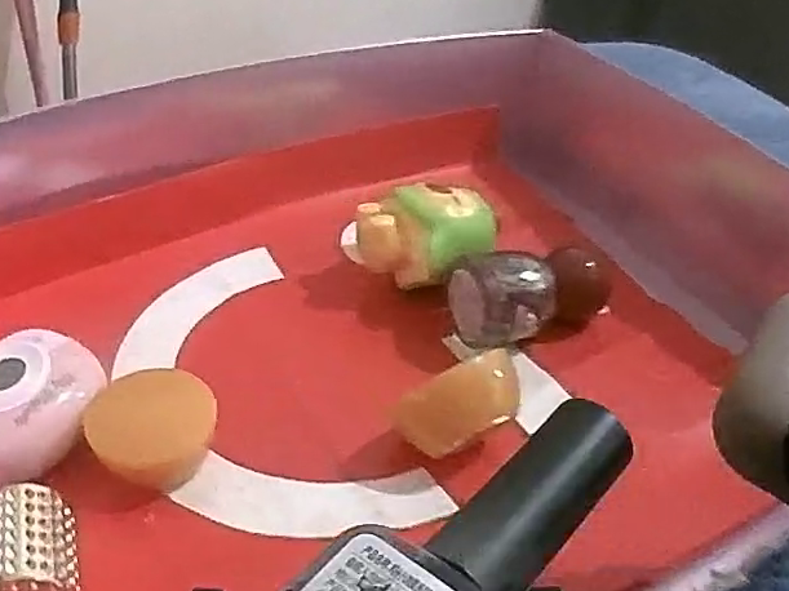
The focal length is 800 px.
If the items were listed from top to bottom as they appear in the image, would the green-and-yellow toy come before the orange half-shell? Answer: yes
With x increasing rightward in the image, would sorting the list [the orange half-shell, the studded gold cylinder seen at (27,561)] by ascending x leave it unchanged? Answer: no
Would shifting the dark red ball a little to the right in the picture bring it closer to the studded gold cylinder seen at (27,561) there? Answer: no
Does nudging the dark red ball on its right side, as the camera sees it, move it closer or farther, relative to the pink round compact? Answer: closer
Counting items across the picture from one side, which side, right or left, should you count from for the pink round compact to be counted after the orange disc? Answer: right
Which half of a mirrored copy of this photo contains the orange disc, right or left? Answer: right
